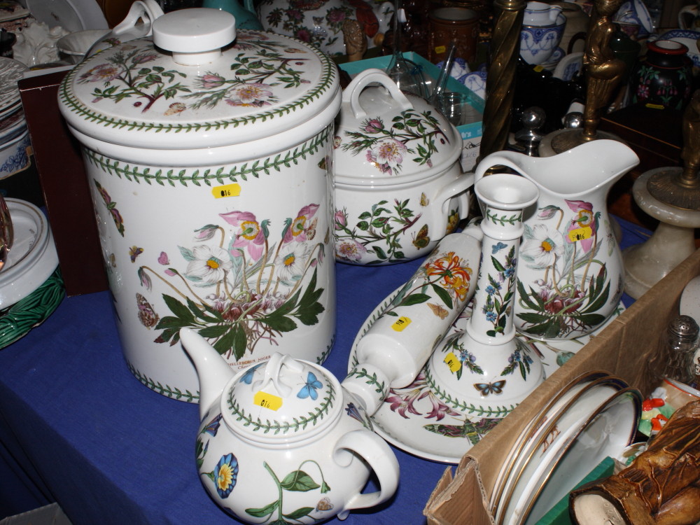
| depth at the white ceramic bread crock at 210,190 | 0.865 m |
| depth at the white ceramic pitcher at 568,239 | 0.981 m |
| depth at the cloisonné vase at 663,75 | 1.344 m |
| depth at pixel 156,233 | 0.893 m |
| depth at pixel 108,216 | 0.913 m |
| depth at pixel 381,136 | 1.083 m |
